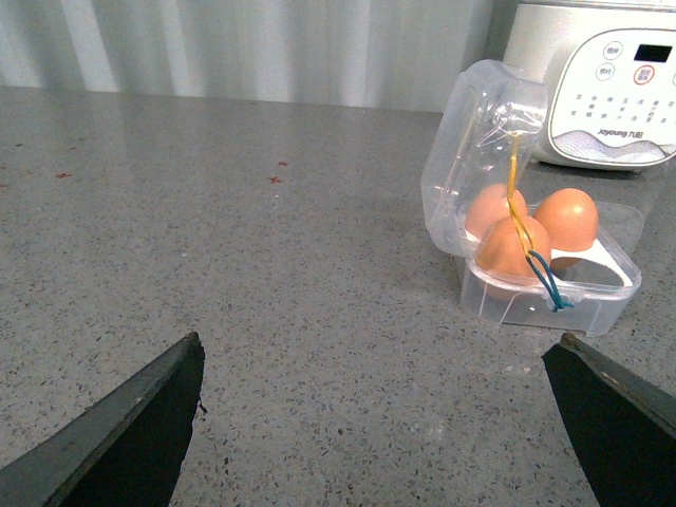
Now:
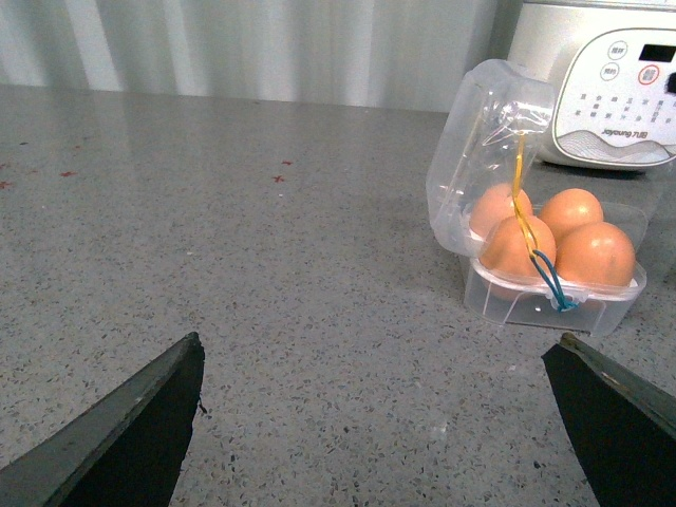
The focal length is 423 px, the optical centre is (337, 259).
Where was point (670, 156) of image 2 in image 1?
[665, 156]
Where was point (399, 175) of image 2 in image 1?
[396, 176]
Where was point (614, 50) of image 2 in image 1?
[609, 50]
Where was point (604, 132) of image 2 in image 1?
[600, 132]
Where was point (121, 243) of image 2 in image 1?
[117, 245]
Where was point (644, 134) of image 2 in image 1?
[640, 134]
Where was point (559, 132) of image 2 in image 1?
[555, 132]
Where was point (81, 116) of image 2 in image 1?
[77, 118]
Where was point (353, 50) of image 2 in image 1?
[349, 50]
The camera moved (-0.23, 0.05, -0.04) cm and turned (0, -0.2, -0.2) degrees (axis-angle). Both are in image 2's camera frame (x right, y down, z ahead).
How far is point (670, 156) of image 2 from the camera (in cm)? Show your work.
Same point in image 1: (665, 156)
Lens distortion: small
With the camera's turn undone = (665, 156) rotated by (0, 0.2, 0.2) degrees = (668, 157)
Disparity in x = 668 - 670 = -2 px, too small to triangulate
Depth by eye ≈ 46.0 cm
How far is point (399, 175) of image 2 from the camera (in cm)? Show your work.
Same point in image 1: (396, 176)
Lens distortion: small
With the camera's turn undone = (396, 176) rotated by (0, 0.2, 0.2) degrees = (398, 176)
Disparity in x = 398 - 399 = -1 px, too small to triangulate
Depth by eye ≈ 46.2 cm
